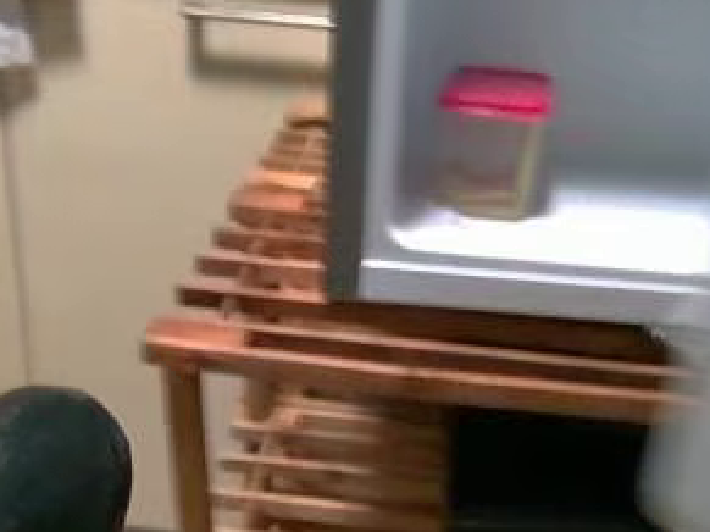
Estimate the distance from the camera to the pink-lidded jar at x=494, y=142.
22.7 in.

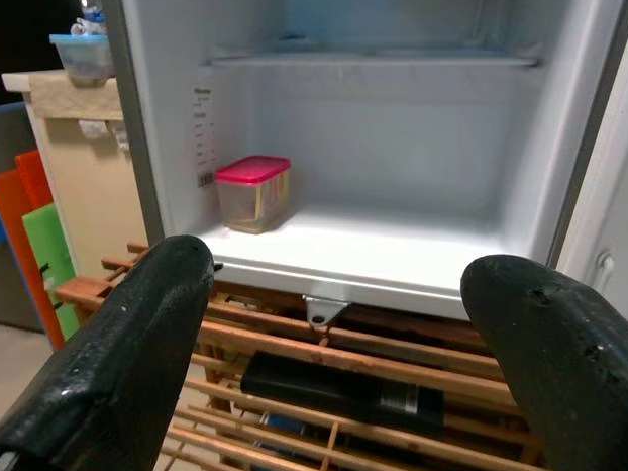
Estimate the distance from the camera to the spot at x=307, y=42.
22.7 in.

